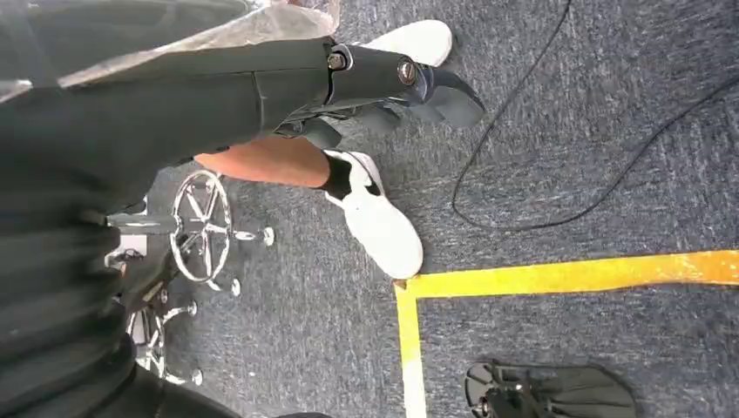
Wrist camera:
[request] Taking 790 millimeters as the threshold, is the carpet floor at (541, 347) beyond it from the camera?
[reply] No
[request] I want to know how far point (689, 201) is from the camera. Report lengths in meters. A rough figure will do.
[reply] The depth is 0.47 meters.
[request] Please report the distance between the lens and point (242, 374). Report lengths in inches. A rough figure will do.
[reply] 42 inches or so.
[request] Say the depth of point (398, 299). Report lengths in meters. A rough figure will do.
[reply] It's about 0.73 meters away.
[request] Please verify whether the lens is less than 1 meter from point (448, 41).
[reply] Yes
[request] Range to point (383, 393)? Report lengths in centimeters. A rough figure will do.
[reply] Close to 76 centimeters.
